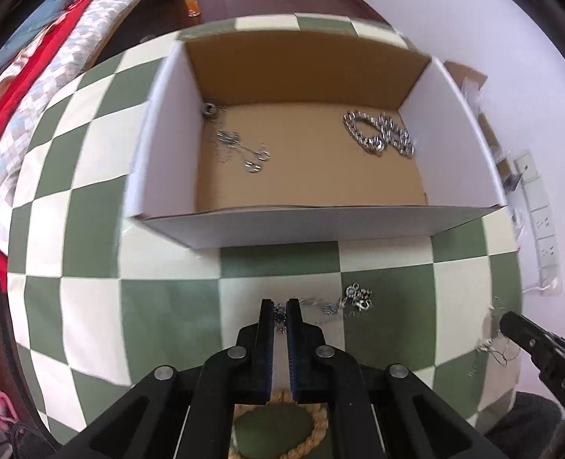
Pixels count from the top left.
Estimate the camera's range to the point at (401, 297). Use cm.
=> 14.4 cm
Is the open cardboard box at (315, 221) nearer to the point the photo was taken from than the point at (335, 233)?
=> Yes
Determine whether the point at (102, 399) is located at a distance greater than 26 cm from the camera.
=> No
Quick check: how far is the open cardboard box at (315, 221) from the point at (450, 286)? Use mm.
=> 132 mm
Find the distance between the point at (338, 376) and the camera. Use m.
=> 0.062 m
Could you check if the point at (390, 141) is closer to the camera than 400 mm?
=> Yes
